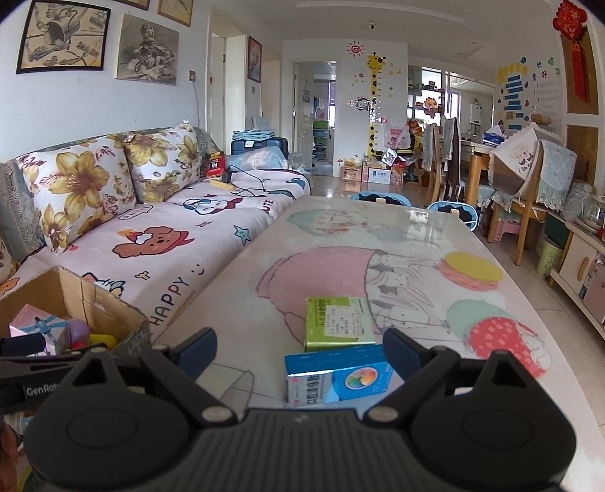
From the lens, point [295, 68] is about 3.33 m away.
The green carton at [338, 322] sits 0.27 m from the camera.
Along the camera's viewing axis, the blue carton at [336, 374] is 0.22 m out.
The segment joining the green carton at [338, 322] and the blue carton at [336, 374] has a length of 0.06 m.
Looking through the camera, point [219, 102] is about 2.35 m away.
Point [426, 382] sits 0.07 m from the camera.
